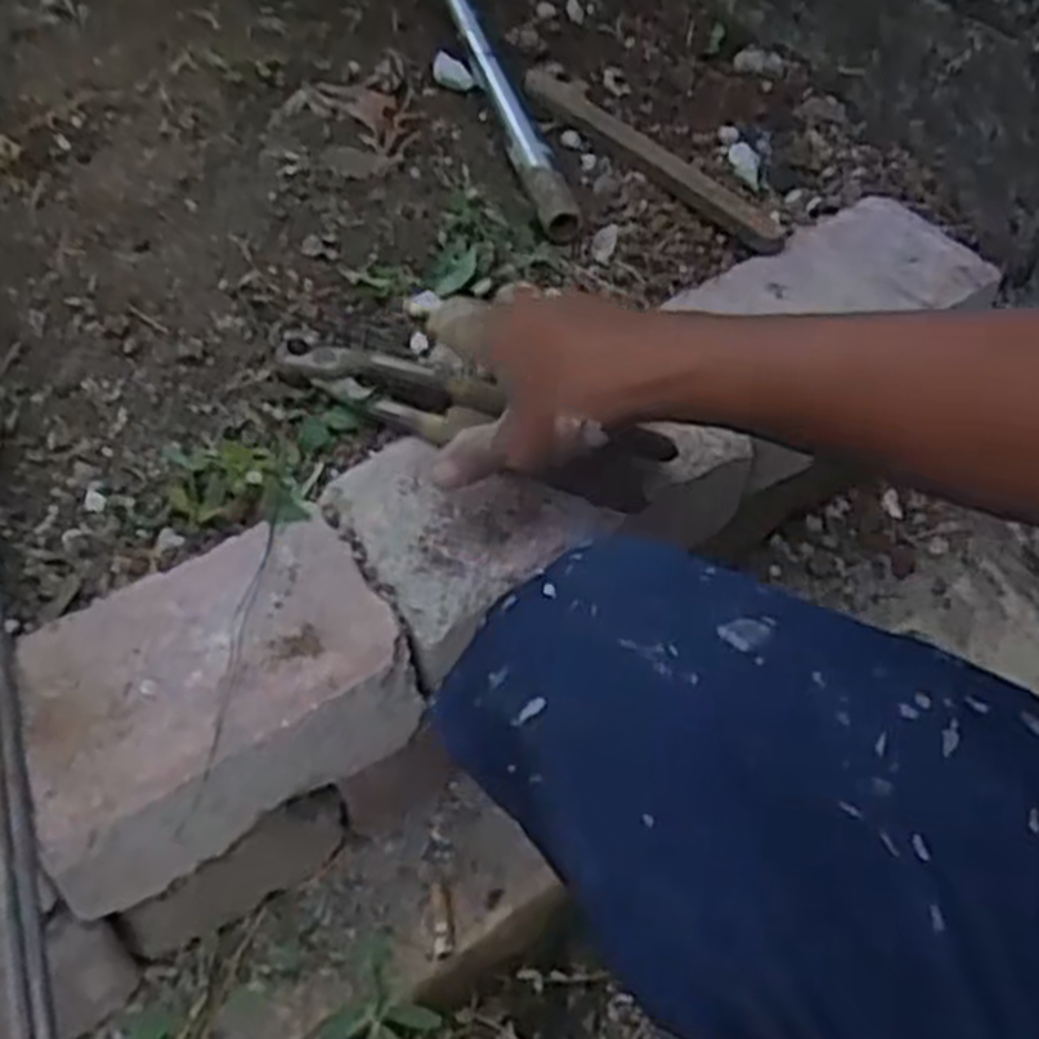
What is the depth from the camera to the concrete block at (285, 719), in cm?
52.4
